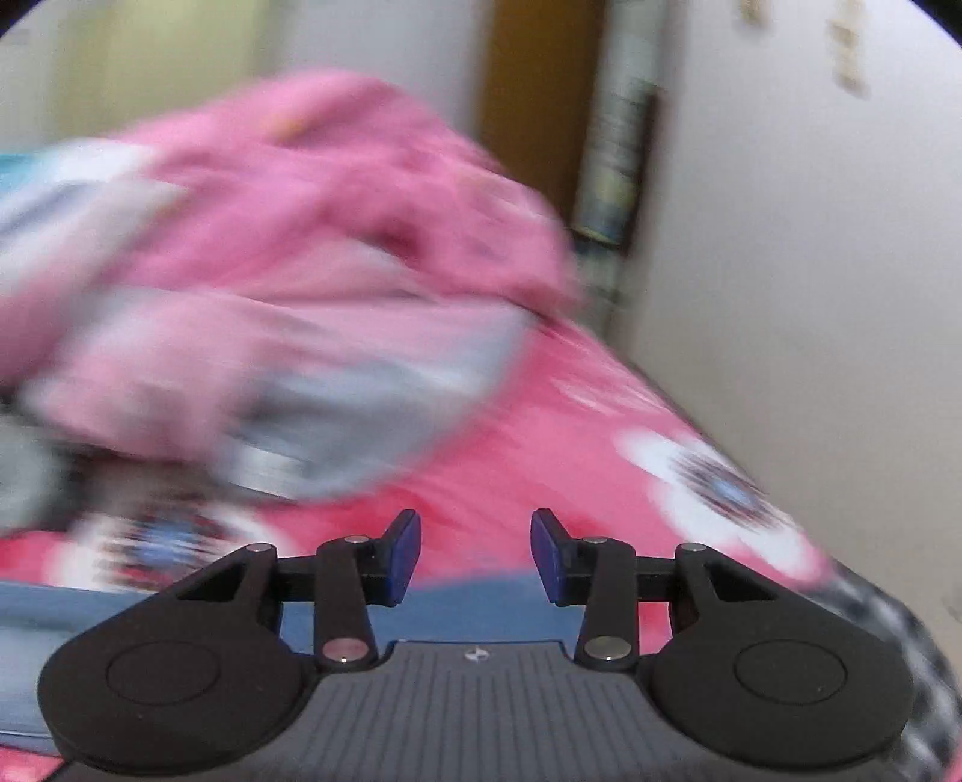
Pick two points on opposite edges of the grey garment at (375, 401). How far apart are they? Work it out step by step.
Real size ≈ 11.0 cm
Opposite edges: (364, 362), (396, 475)
Size in the image = √((396 − 364)² + (475 − 362)²) = 117 px
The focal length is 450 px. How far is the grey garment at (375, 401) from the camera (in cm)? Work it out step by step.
Depth = focal length × real size ÷ size in the image = 450 × 11.0 ÷ 117 = 42.3 cm
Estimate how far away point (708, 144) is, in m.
1.255
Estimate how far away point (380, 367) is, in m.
0.422
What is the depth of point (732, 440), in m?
1.349
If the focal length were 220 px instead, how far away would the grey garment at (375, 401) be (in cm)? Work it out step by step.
Depth = focal length × real size ÷ size in the image = 220 × 11.0 ÷ 117 = 20.7 cm
